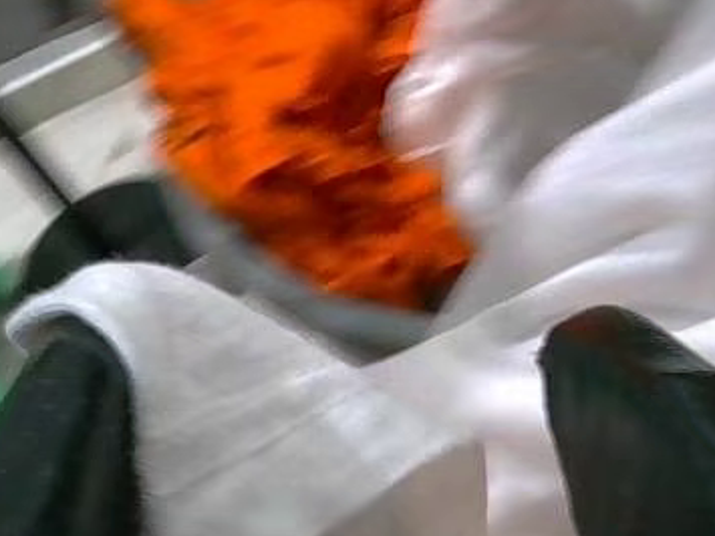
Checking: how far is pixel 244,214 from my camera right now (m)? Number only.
0.363
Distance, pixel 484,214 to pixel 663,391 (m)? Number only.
0.259
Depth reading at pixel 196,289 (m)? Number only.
0.096
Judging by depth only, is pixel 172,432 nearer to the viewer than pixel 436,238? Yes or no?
yes
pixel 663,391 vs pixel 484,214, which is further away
pixel 484,214
